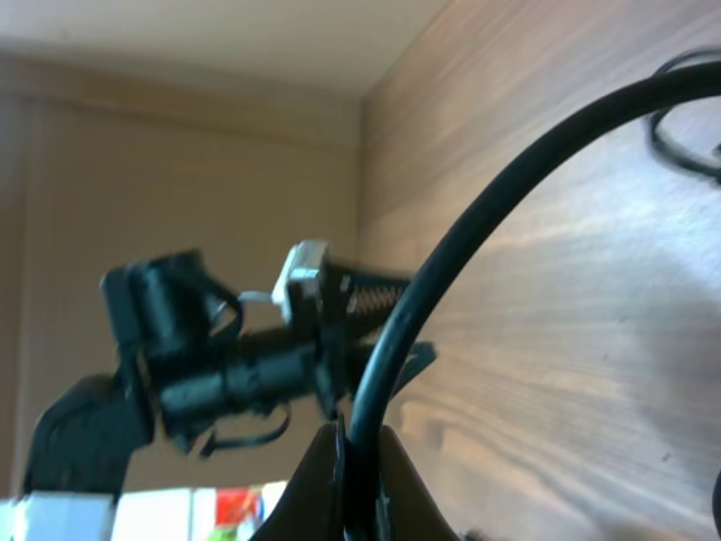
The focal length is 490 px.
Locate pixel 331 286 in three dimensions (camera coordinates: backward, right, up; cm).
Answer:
(-32.3, -1.9, -1.0)

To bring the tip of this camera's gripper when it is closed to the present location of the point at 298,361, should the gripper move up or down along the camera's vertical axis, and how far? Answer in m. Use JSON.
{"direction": "down", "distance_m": 0.025}

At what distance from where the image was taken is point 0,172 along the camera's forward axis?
828 millimetres

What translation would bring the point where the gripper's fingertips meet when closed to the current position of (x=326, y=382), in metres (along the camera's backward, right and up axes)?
(-0.226, -0.022, -0.039)

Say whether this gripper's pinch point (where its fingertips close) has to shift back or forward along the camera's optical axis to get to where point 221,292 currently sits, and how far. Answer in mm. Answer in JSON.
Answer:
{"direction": "forward", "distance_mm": 257}

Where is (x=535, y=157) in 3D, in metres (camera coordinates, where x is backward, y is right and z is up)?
(-0.084, 0.030, 0.020)

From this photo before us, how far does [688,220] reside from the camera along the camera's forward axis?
0.37 m

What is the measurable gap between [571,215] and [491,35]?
281 mm

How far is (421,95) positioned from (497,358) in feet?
1.46

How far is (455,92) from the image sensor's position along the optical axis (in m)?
0.69

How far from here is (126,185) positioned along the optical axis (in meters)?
0.89

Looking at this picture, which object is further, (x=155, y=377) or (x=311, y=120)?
(x=311, y=120)

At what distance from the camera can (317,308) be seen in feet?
1.04

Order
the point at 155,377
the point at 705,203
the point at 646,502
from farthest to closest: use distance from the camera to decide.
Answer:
the point at 646,502, the point at 705,203, the point at 155,377

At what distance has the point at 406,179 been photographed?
0.82 m

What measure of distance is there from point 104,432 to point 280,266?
67.3 centimetres

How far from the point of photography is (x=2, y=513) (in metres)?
0.83

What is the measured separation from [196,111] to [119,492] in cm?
78.1

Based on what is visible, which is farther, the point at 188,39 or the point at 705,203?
the point at 188,39

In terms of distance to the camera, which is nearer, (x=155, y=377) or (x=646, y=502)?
(x=155, y=377)

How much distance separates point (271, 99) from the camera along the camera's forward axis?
975 mm

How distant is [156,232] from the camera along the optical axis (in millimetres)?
902

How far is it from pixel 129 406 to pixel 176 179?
692mm

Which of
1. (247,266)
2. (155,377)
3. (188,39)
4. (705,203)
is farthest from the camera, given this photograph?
(247,266)

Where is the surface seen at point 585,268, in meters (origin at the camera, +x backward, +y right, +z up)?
(-0.461, 0.213, 0.002)

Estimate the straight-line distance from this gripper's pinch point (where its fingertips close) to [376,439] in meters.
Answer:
0.01

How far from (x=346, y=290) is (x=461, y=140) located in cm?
42.0
